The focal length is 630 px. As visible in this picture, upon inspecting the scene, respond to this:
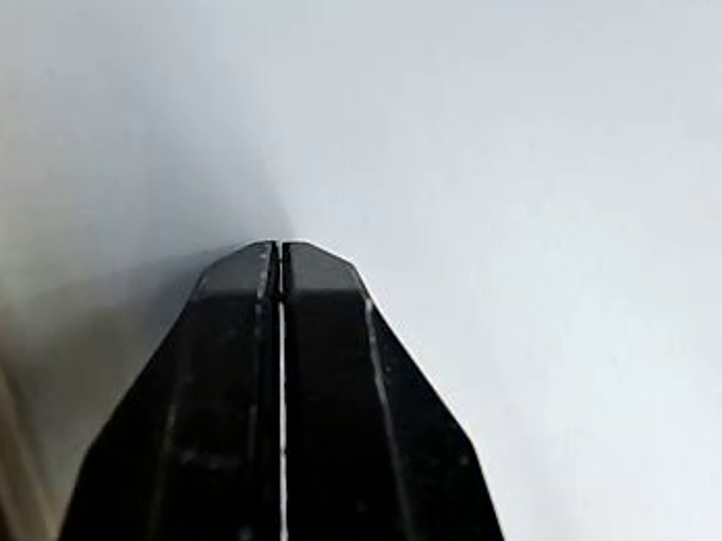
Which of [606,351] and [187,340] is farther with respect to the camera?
[606,351]

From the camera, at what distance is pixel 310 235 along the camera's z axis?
3.93 inches

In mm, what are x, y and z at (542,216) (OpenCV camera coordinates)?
(31, -10, 114)

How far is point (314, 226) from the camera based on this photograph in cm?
10.0

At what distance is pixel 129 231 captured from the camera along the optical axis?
0.091 meters

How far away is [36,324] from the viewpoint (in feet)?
0.265

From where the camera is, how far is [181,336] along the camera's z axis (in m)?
0.070

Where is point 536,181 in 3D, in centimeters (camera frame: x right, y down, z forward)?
(3.0, -1.6, 11.5)

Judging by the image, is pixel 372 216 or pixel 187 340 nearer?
pixel 187 340

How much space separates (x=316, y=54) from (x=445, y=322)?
0.161 feet

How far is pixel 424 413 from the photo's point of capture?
0.216ft

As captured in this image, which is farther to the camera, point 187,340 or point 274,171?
point 274,171

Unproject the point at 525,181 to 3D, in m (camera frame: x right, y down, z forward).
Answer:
(0.028, -0.016, 0.114)

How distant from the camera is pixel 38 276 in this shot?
0.085 metres

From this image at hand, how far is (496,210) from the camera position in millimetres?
111

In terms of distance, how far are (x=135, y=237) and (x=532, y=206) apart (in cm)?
6.7

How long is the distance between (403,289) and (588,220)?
38 mm

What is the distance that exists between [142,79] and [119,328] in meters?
0.039

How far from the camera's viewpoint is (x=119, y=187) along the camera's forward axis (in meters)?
0.091

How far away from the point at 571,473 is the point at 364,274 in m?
0.045
